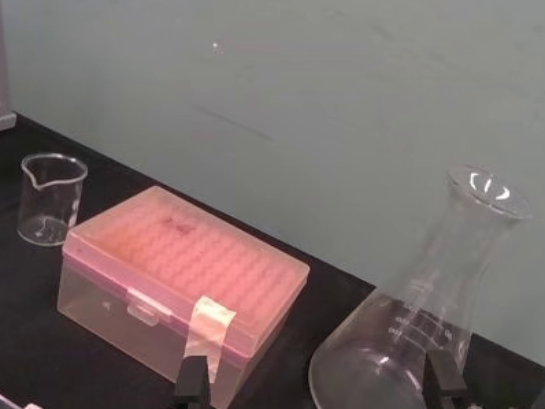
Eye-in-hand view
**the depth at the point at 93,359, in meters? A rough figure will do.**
0.29 meters, roughly.

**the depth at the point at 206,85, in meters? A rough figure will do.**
0.71 meters, roughly.

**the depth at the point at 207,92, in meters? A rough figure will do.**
0.71 meters, roughly.

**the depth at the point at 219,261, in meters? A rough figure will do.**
0.31 meters, roughly.

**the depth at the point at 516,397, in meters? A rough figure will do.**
0.37 meters, roughly.

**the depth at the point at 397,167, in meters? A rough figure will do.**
0.66 meters, roughly.

